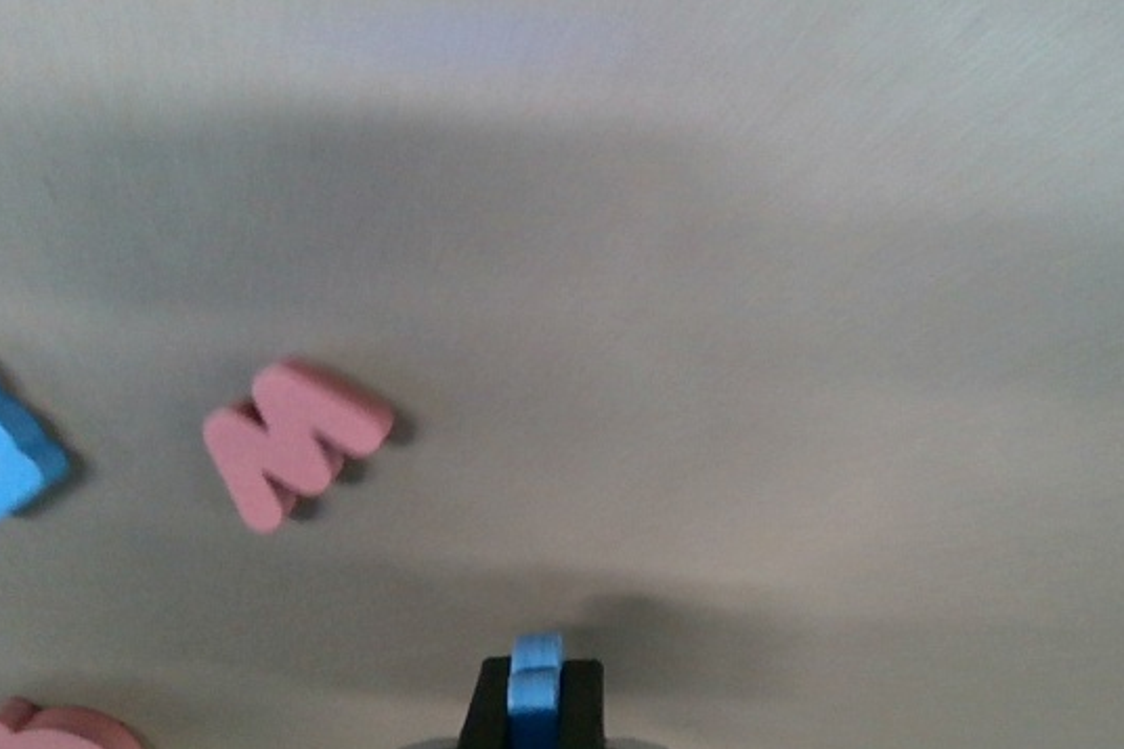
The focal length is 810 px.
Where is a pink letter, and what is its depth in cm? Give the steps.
Position in the image: (282, 447)
Edges: (253, 385), (331, 482)
Size in pixels = √((331 − 253)² + (482 − 385)²) = 124 px
Actual size ≈ 2.3 cm
Depth = focal length × actual size / size in pixels = 810 × 2.3 / 124 = 15.0 cm
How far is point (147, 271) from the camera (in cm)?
15.2
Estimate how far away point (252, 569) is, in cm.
17.3
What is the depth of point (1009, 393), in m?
0.150
